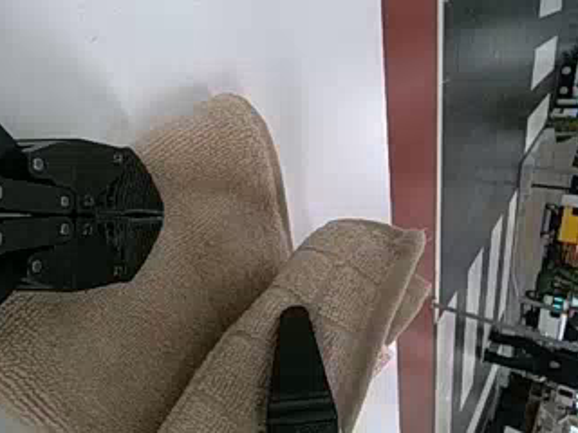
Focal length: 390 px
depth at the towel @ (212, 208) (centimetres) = 22.3
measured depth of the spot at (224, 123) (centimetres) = 21.4
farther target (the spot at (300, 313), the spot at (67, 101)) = spot at (300, 313)
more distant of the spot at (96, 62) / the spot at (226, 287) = spot at (226, 287)
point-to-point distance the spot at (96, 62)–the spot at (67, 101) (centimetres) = 2.3
